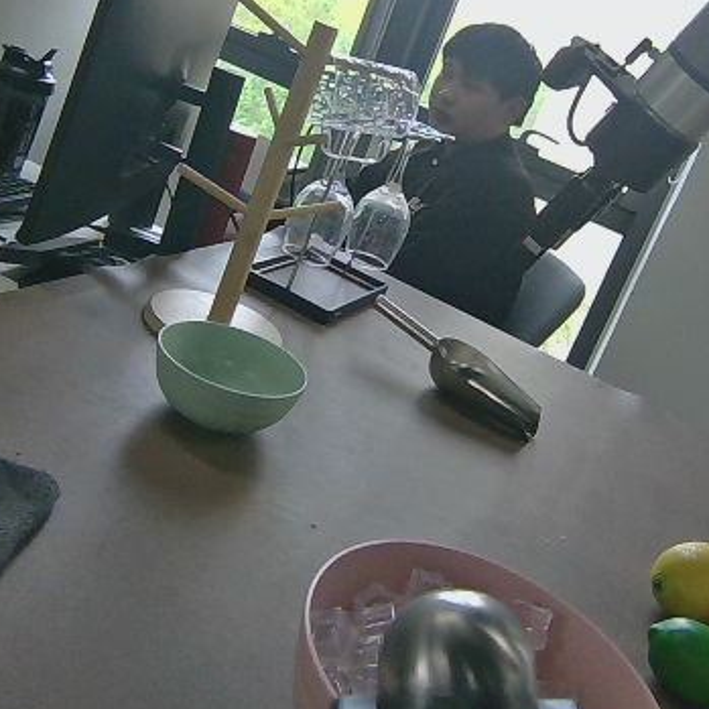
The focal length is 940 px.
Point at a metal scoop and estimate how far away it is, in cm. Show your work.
Location: (482, 391)
Edge pixels: (378, 295), (531, 436)
Size in the image = √((531 - 378)² + (436 - 295)²) = 208 px
Actual size ≈ 24.3 cm
Depth = focal length · actual size / size in the image = 940 · 24.3 / 208 = 109.8 cm
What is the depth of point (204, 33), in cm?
122.3
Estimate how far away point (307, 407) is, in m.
0.911
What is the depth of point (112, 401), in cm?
78.0
